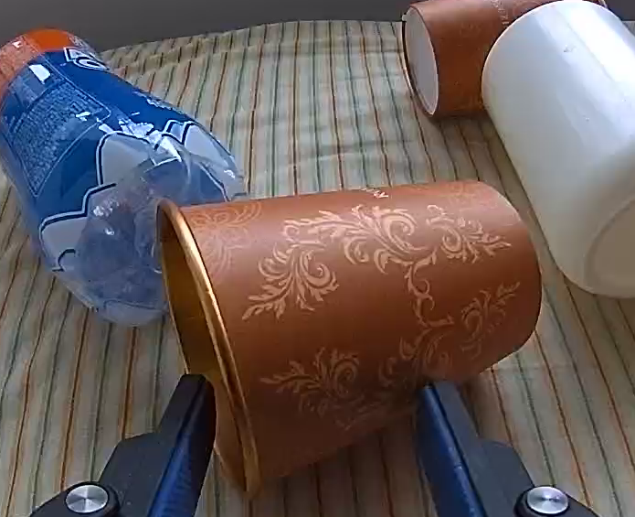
### Is the distance from the camera to the brown paper cup at column 364, row 313 smaller than the distance from the camera to the white cup at column 610, row 148?
yes

### I'd like the distance from the camera to the spot at column 254, row 137.
The depth is 0.244 m.

### What's the range from the camera to the spot at column 418, row 473?
Close to 0.143 m.

### So how far away from us is the spot at column 490, row 430 in this picture?
Roughly 0.151 m.

### Of the blue bottle at column 99, row 166 and the spot at column 379, row 369, which has the smaller depth?
Looks like the spot at column 379, row 369.

